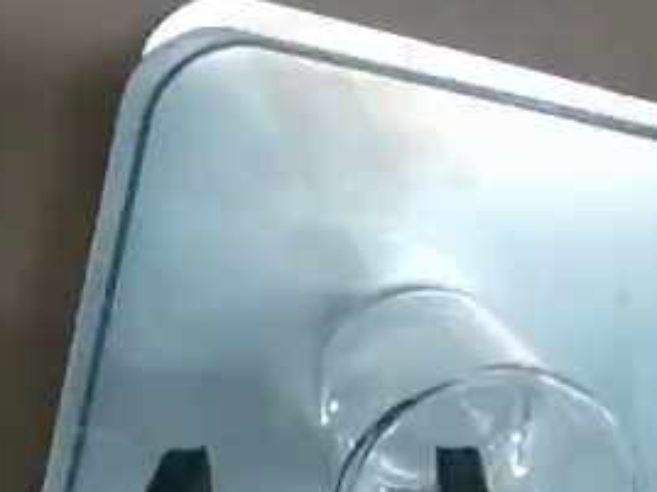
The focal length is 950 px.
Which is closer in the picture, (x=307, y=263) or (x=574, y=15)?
(x=307, y=263)

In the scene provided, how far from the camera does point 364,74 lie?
0.193 m

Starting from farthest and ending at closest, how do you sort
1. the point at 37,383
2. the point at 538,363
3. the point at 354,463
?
1. the point at 37,383
2. the point at 538,363
3. the point at 354,463

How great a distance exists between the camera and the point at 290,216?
0.196m

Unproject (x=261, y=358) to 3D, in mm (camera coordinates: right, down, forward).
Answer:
(-14, 23, 201)

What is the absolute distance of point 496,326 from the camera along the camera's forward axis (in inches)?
8.05

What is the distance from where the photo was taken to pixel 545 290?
204mm

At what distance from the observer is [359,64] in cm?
19.3

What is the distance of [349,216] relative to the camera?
0.197 meters

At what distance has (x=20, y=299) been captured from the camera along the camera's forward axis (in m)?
0.225

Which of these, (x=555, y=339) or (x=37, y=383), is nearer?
(x=555, y=339)

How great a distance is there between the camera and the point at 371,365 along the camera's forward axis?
203mm

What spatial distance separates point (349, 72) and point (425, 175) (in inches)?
1.05

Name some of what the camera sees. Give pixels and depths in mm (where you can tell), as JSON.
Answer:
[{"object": "white electronic scale", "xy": [427, 204], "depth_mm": 198}, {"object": "clear measuring cup", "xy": [555, 476]}]

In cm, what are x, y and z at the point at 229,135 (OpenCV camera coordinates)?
(-2.0, -2.2, 19.2)

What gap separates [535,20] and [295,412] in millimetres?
107

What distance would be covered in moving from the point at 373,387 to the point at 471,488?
6.7cm
